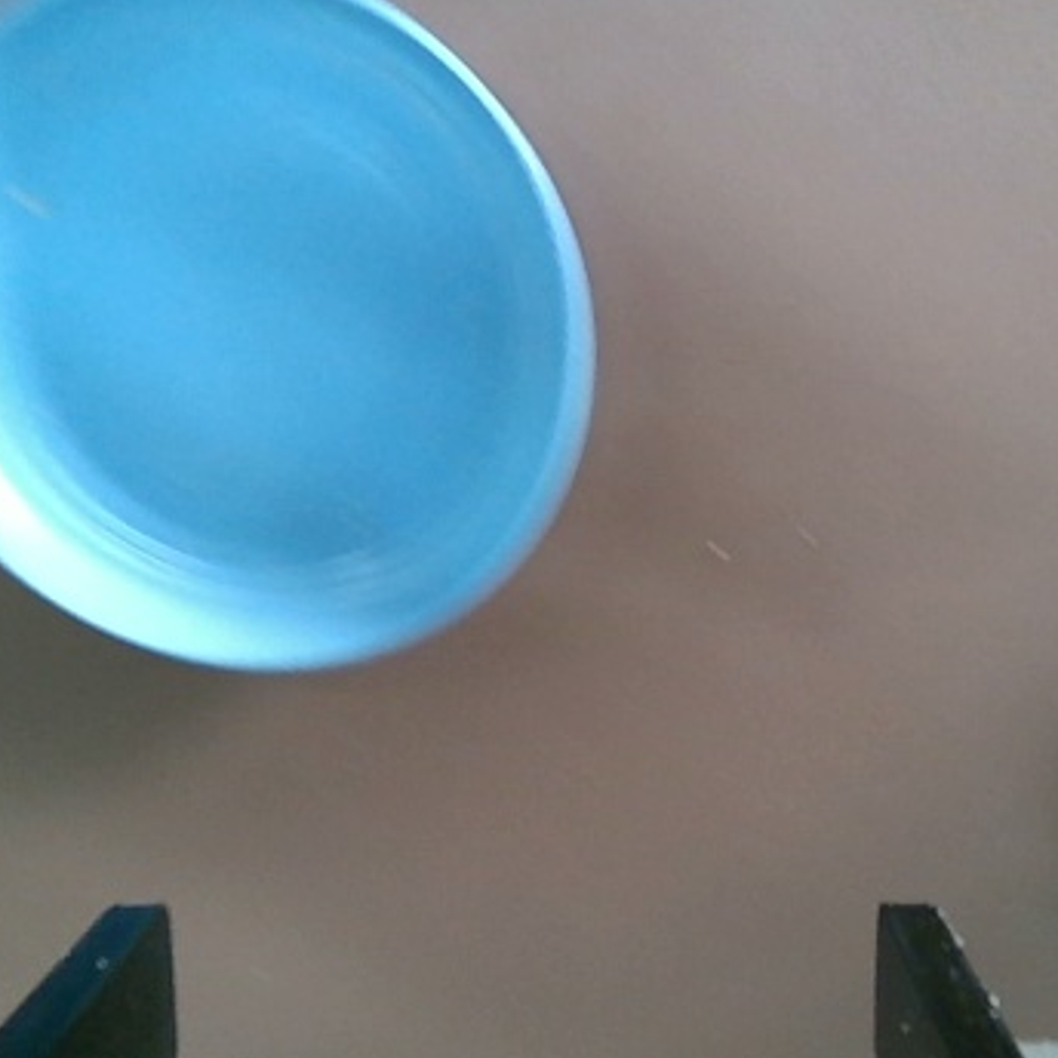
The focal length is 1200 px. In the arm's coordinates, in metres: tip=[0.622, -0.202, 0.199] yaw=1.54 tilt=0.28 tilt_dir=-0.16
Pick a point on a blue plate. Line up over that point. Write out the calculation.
Blue plate: pixel (226, 299)
Where the gripper would land: (593, 437)
Gap right in the picture ≈ -0.105 m
Gap up in the picture ≈ 0.044 m
Picture right, in the arm's axes = (cos(yaw), sin(yaw)) = (cos(1.54), sin(1.54)) = (0.031, 1.000)
Picture up, in the arm's axes = (-sin(yaw), cos(yaw)) = (-1.000, 0.031)
Move = gap right × picture right + gap up × picture up = -0.105 × (0.031, 1.000) + 0.044 × (-1.000, 0.031) = (-0.047, -0.104) m
New position = tip + move = (0.622, -0.202) + (-0.047, -0.104) = (0.575, -0.306) m
Distance to move = √((-0.047)² + (-0.104)²) = 0.114 m
Already lined up (within 0.02 m)? 0.114 ≥ 0.02, so no
